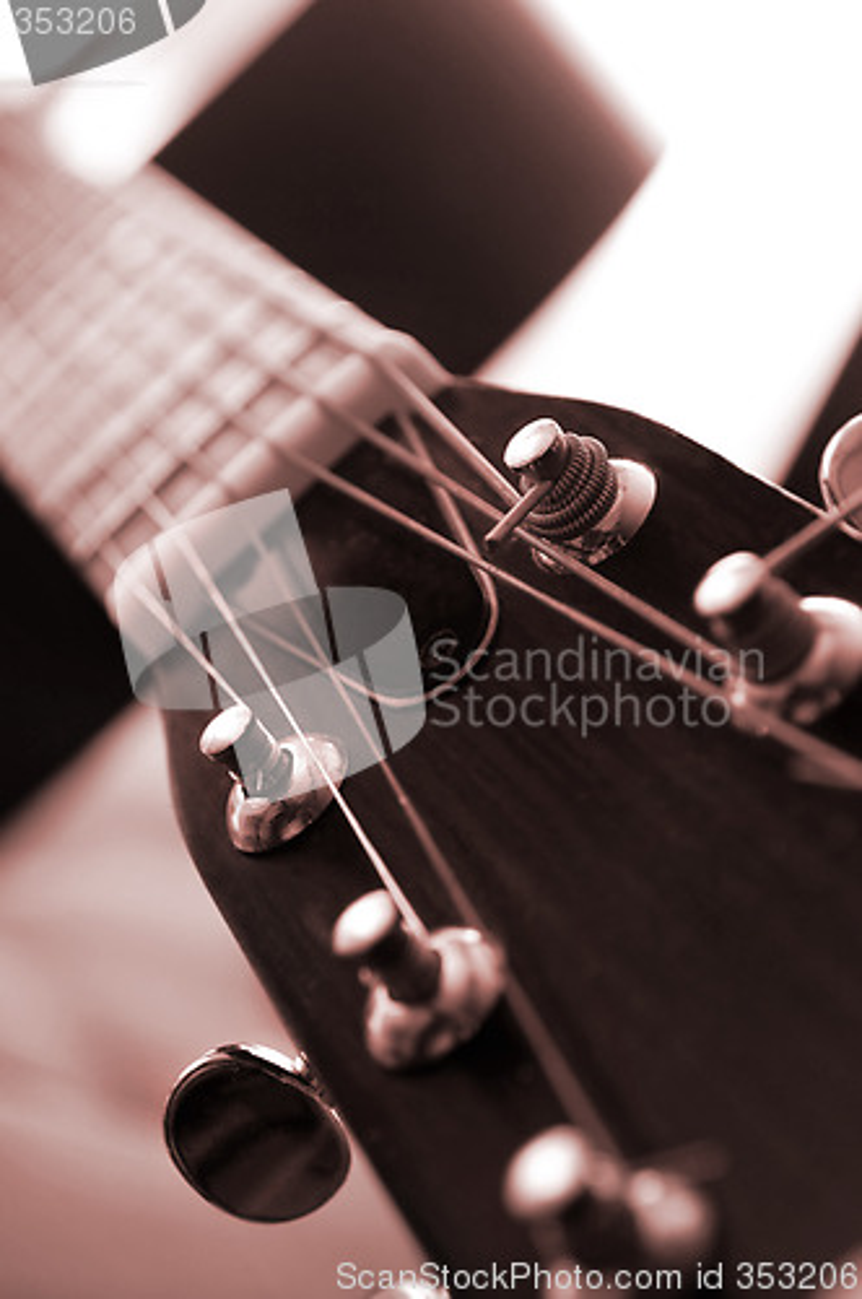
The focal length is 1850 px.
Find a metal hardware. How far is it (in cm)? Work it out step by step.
Pixel: (606, 1206)
Opposite edges: (507, 1172), (715, 1243)
Span in the image = √((715 - 507)² + (1243 - 1172)²) = 220 px
Physical span ≈ 2.7 cm
Distance from the camera = focal length · physical span / span in the image = 1850 · 2.7 / 220 = 22.7 cm
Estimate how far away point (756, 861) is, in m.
0.270
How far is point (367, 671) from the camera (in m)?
0.331
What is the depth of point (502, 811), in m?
0.299
